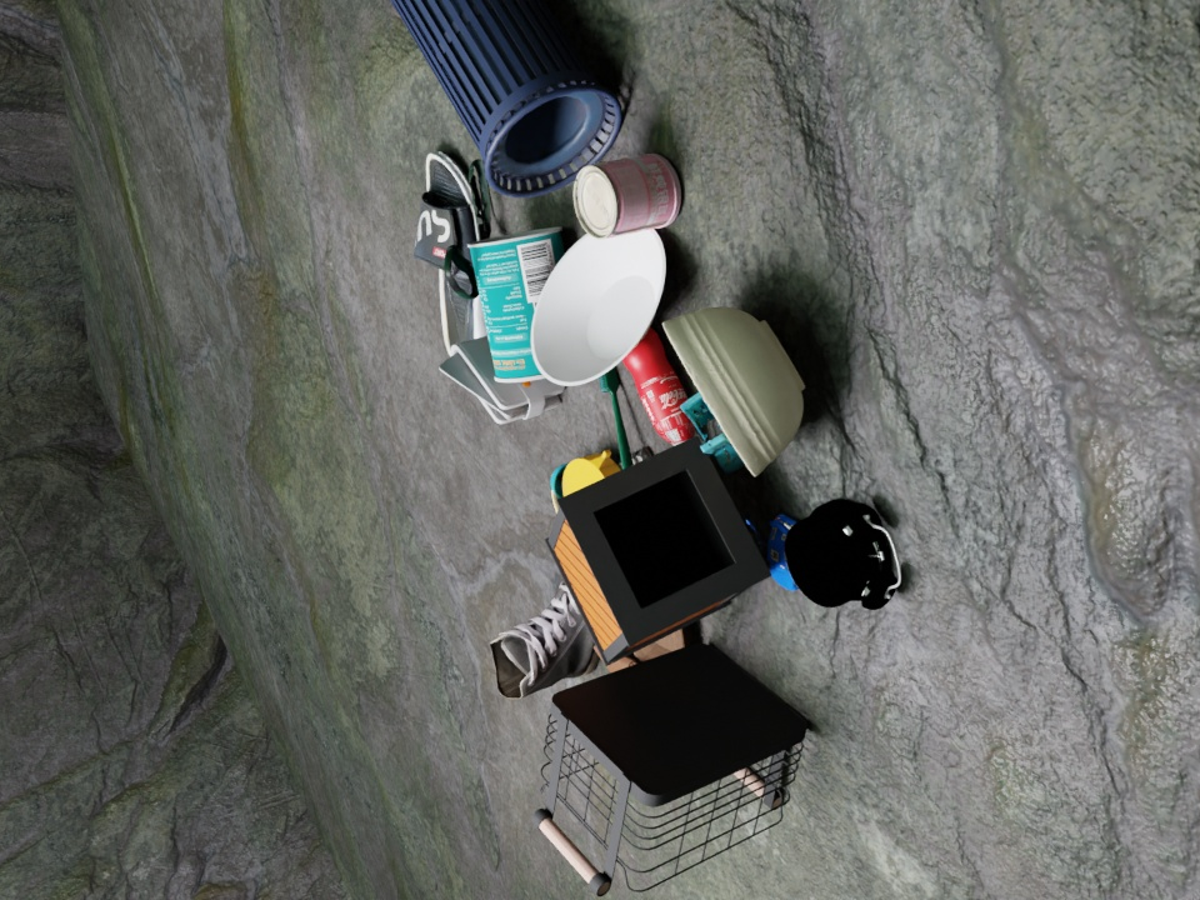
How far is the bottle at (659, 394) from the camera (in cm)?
110.7
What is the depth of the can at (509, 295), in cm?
120.4
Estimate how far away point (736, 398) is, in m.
0.915
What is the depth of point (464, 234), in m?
1.226
